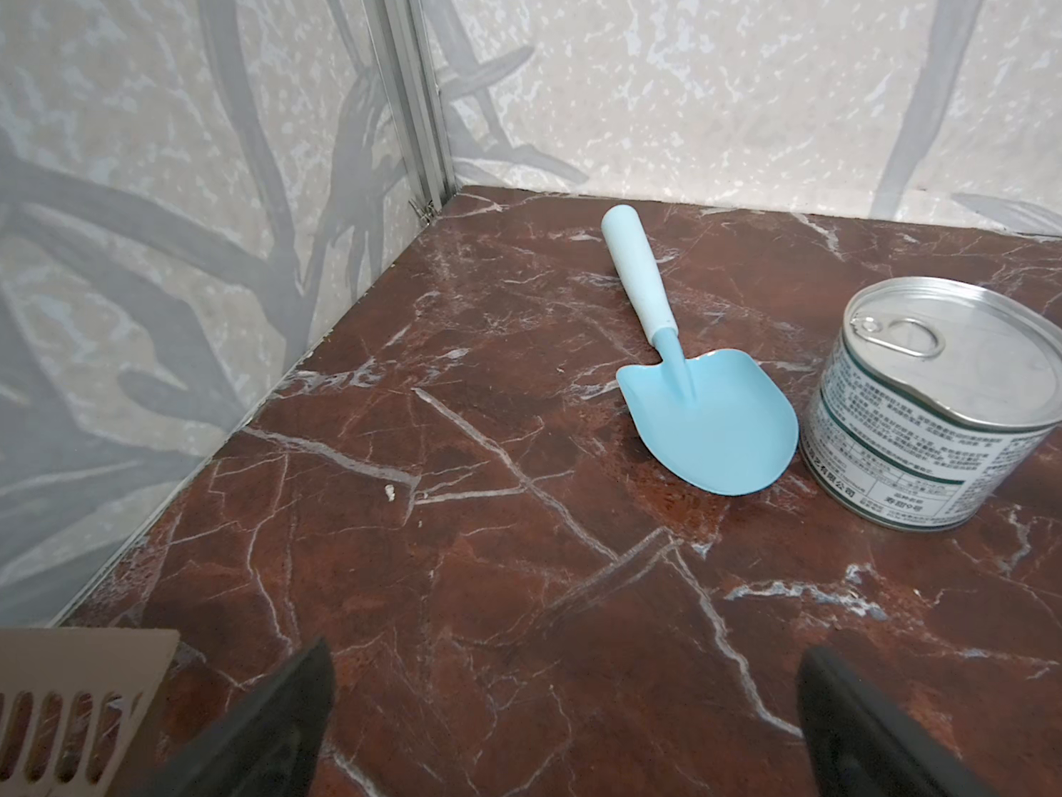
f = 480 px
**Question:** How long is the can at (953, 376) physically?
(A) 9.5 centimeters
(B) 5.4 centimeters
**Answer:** A

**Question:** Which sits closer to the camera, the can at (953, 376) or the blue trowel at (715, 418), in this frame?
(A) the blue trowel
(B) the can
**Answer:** B

